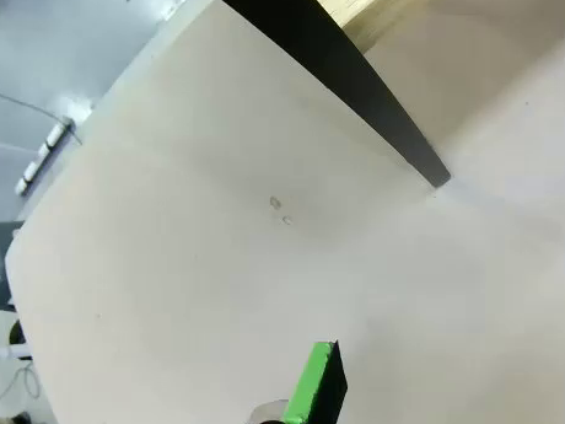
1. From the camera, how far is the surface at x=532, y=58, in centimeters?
Approx. 20.8 centimeters.
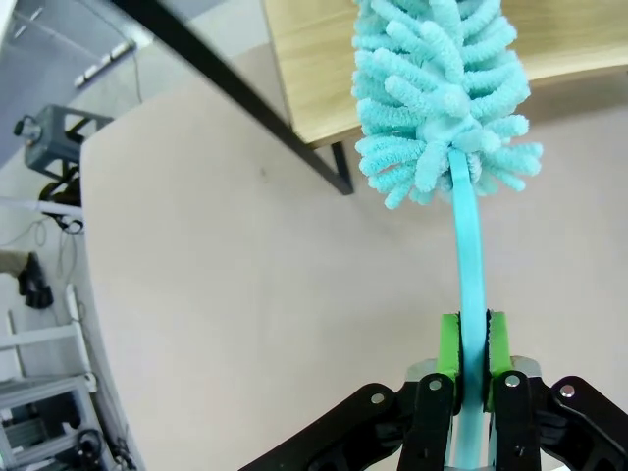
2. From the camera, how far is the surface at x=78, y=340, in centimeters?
Approx. 135.9 centimeters.
